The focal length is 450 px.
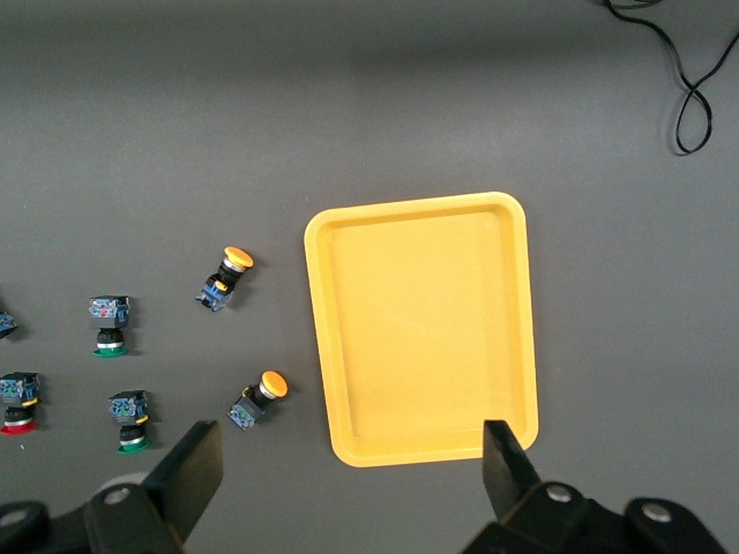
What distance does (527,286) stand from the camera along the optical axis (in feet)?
1.789

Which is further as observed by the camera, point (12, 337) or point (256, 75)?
point (12, 337)

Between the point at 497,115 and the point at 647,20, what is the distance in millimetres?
202

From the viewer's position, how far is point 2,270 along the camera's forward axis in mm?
601

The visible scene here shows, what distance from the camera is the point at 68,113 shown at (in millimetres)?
568

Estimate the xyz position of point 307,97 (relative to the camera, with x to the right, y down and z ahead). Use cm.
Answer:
(-8.0, -22.4, 55.0)

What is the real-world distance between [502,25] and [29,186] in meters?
0.636

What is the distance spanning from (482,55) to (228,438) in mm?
599

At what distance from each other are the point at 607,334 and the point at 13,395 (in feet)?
2.588

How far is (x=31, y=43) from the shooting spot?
0.558 meters

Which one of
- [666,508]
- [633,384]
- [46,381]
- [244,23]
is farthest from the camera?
[46,381]

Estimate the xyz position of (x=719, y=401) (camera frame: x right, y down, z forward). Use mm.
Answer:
(453, 160, 578)

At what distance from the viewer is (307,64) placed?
54.5cm

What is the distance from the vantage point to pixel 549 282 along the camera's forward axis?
22.31 inches

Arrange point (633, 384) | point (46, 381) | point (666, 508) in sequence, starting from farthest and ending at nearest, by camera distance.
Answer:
point (46, 381) > point (633, 384) > point (666, 508)

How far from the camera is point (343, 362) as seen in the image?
59.1 centimetres

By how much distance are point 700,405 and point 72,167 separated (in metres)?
0.879

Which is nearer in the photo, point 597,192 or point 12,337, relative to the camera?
point 597,192

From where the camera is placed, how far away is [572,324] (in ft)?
1.879

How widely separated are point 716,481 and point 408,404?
42.6 centimetres

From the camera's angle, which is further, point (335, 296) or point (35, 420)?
point (35, 420)

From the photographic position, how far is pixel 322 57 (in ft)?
1.781

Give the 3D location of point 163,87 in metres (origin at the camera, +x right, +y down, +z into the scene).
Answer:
(-0.263, -0.241, 0.557)
